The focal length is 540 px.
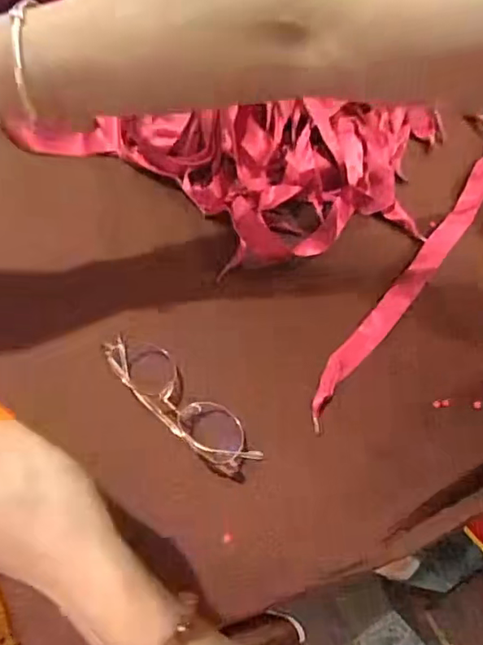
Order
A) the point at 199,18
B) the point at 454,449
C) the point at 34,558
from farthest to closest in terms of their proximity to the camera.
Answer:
the point at 454,449 > the point at 199,18 > the point at 34,558

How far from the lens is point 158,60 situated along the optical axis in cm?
29.1

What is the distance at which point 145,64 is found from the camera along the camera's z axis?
0.959 ft

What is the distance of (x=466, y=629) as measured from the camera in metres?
0.536

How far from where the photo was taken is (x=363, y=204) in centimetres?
45.9

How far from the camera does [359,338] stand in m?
0.409

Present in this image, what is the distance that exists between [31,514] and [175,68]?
8.83 inches

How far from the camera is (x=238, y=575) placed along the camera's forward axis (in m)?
0.347

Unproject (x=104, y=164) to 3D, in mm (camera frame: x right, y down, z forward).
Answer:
(-114, -131, 489)

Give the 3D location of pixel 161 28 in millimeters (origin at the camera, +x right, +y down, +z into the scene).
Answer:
(-37, -139, 282)

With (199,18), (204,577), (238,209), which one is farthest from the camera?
(238,209)

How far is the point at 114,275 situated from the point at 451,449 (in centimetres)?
29.4

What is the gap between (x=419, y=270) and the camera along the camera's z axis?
443mm

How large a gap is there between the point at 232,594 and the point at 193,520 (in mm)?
55

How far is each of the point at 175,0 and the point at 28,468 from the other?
226 millimetres

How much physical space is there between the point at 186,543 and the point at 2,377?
175 millimetres

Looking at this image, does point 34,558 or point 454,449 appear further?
point 454,449

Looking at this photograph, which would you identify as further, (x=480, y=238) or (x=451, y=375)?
(x=480, y=238)

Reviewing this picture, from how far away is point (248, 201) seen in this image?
0.453m

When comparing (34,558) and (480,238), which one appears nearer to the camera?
(34,558)

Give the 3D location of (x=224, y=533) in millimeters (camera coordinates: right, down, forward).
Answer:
(-11, 145, 362)

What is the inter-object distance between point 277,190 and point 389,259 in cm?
11.1

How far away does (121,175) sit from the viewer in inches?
18.83
